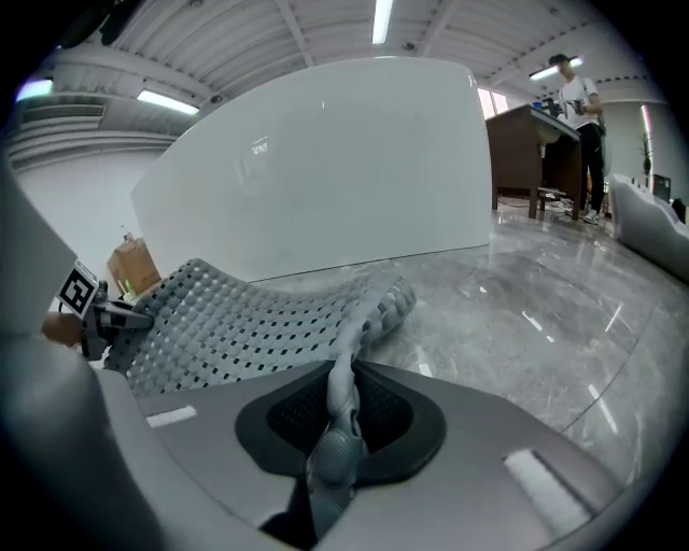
Prompt: Determine whether pixel 311,252 is positioned farther from the camera than pixel 324,153.
Response: yep

Prompt: Less than 6.5in between the lens and pixel 345,179?
Response: nope

Prompt: How far are pixel 345,179 and pixel 269,165 from each other (inches)? Use a full sentence.
Response: Pixel 269,165 lies at a distance from pixel 345,179 of about 7.6in.

Prompt: Depth of pixel 384,347 from the viewer (inches)? Use a full sentence.
Response: The camera depth at pixel 384,347 is 7.5in.

